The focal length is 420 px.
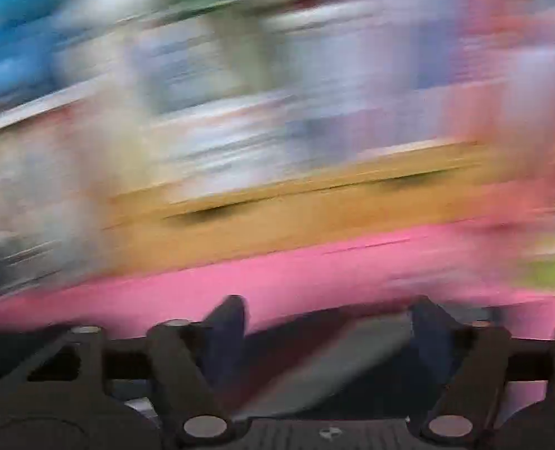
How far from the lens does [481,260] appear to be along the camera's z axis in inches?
15.18

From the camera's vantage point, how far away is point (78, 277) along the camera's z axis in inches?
20.01

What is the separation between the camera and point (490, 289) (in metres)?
0.348

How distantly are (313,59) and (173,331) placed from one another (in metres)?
0.368

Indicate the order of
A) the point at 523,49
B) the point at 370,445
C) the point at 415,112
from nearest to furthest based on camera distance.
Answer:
the point at 370,445 < the point at 523,49 < the point at 415,112

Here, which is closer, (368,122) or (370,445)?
(370,445)

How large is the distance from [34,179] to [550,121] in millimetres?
590

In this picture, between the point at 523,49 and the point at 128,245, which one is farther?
the point at 128,245

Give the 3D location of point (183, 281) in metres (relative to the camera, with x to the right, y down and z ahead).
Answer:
(-0.104, 0.062, 0.454)

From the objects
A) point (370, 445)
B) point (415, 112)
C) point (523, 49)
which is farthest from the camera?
point (415, 112)

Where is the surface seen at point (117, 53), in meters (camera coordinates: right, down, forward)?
(-0.190, -0.194, 0.432)

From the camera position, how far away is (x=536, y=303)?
12.52 inches

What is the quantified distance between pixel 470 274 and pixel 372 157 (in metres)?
0.170

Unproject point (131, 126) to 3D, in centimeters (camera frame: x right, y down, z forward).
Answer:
(-17.6, -11.4, 47.0)

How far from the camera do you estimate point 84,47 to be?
16.75 inches

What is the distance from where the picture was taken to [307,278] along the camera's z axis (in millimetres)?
422

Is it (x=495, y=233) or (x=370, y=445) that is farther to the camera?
(x=495, y=233)

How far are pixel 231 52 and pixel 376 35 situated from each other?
16.2cm

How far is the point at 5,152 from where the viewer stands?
0.448m

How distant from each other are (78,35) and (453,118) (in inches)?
17.99

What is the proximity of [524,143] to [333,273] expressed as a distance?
253mm

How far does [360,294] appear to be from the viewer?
384 mm

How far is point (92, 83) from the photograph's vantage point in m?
0.442
